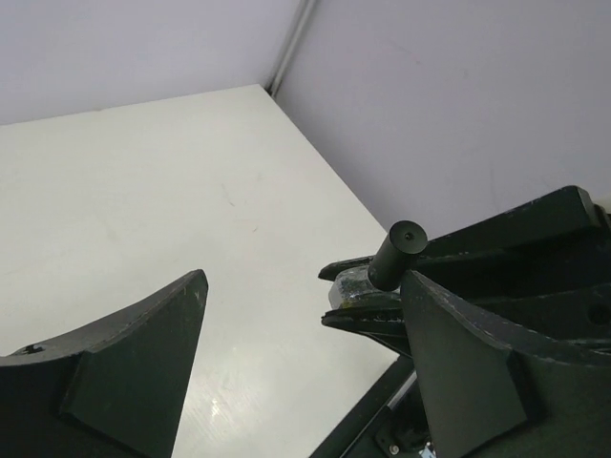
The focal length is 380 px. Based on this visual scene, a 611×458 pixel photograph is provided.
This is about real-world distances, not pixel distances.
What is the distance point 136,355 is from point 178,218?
58.8 cm

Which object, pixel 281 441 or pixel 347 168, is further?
pixel 347 168

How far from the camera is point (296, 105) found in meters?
0.994

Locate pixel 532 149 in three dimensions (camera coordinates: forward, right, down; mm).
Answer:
(650, 394, -150)

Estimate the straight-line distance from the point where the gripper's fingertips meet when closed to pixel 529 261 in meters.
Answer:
0.108

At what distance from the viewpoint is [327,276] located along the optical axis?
19.7 cm

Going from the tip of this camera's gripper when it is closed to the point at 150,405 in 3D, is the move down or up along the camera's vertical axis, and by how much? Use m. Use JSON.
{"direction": "down", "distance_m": 0.028}

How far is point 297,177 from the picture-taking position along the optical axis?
835 mm

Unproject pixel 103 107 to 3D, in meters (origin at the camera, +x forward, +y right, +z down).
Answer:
(0.710, -0.390, -0.244)

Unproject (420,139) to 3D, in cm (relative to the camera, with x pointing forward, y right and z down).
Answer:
(78.9, 23.8, -20.1)

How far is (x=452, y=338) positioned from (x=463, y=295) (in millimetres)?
101

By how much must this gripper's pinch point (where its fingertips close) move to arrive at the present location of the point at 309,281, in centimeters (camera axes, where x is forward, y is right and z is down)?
(54.7, 0.6, 6.8)

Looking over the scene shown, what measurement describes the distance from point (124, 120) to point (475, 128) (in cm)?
66.7

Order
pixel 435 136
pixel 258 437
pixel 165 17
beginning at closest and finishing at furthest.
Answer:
pixel 258 437, pixel 165 17, pixel 435 136

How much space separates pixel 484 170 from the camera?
0.720 metres

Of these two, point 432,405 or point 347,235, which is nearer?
point 432,405

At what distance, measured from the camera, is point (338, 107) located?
2.963 ft

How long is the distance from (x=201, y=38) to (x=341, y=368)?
67.8 cm

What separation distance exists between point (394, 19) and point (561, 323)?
747 mm

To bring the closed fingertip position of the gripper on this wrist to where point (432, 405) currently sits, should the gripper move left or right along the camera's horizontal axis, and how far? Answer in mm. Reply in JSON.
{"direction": "right", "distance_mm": 40}

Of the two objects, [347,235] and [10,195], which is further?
[347,235]

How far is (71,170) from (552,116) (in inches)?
31.35

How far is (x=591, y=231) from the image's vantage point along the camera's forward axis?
0.511 feet

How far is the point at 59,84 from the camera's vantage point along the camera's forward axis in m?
0.617

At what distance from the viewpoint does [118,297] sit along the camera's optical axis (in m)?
0.533

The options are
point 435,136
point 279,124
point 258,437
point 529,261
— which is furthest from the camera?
point 279,124

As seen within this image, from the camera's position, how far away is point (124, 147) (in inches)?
26.66
